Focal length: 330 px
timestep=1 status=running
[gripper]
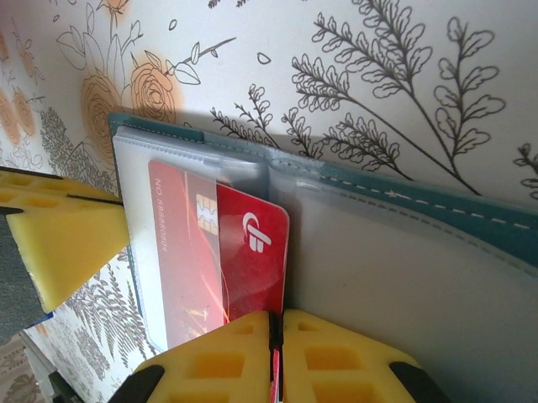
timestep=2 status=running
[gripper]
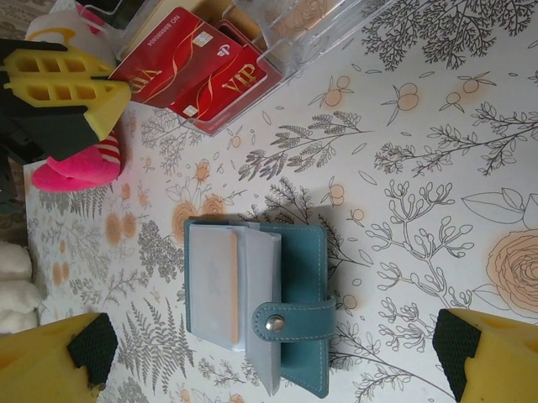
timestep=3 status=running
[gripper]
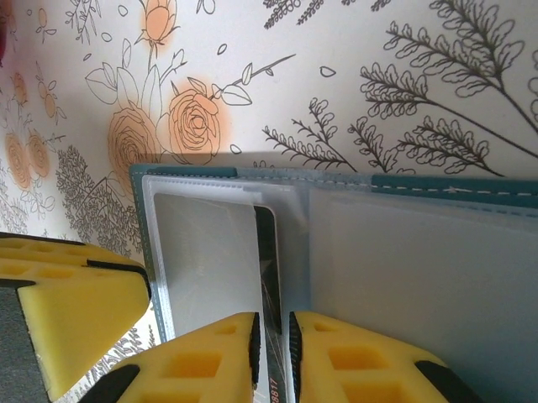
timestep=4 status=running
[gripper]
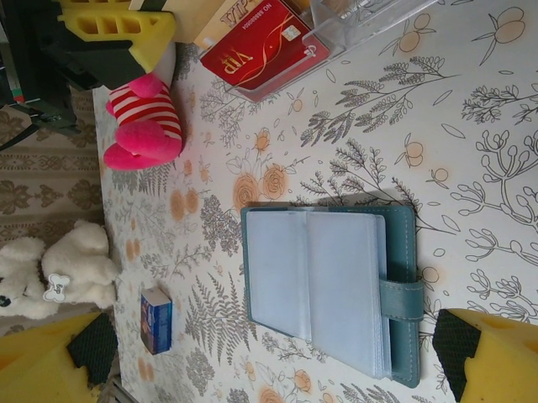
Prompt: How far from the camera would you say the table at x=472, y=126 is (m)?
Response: ~0.160 m.

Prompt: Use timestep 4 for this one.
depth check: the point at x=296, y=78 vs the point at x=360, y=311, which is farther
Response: The point at x=296, y=78.

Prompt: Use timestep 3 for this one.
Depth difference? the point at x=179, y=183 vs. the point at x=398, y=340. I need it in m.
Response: ~0.036 m.

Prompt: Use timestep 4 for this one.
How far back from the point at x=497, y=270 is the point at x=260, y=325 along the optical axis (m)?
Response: ~0.128 m.

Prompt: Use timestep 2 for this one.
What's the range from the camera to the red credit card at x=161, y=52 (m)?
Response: ~0.197 m.

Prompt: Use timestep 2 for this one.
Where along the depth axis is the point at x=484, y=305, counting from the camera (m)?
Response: ~0.160 m.

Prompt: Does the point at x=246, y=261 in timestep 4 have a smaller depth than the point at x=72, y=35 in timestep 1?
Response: No.

